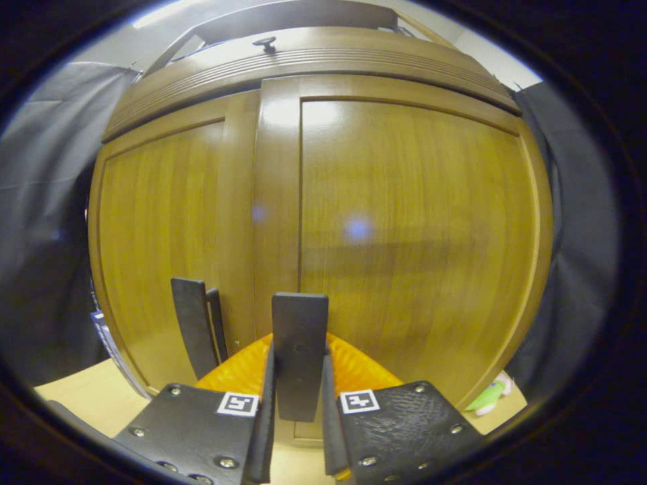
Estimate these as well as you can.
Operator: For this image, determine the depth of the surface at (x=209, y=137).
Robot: 13.5 cm
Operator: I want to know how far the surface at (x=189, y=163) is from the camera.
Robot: 13.7 cm
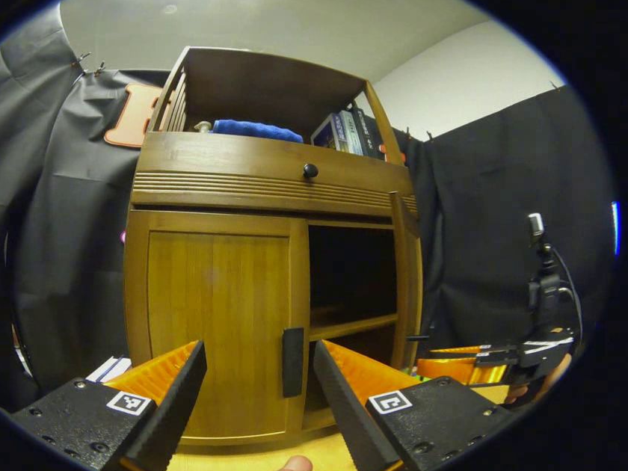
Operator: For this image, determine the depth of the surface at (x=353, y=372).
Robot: 11.1 cm
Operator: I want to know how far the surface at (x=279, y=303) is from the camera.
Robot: 32.2 cm
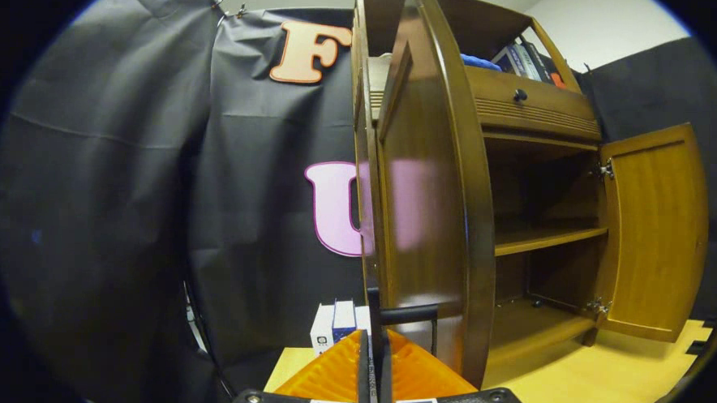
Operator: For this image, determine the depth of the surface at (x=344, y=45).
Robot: 74.3 cm
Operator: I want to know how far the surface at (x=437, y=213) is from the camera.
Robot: 15.7 cm
